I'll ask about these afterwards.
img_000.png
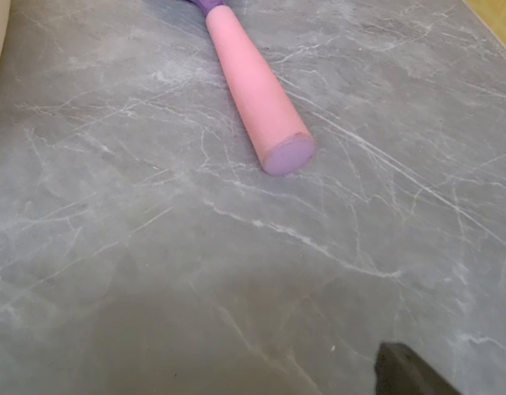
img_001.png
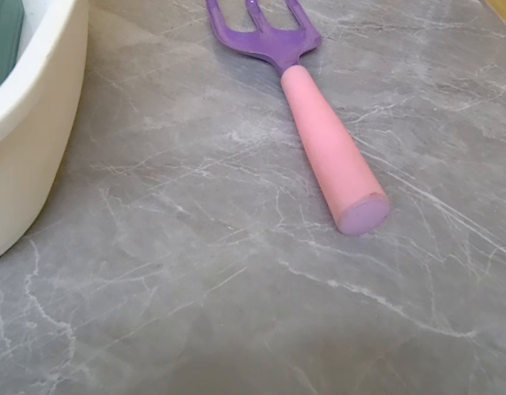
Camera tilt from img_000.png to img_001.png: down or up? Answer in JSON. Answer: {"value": "up"}
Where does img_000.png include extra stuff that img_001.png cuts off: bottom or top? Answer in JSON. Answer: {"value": "bottom"}
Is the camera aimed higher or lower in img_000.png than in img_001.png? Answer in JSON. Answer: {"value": "lower"}
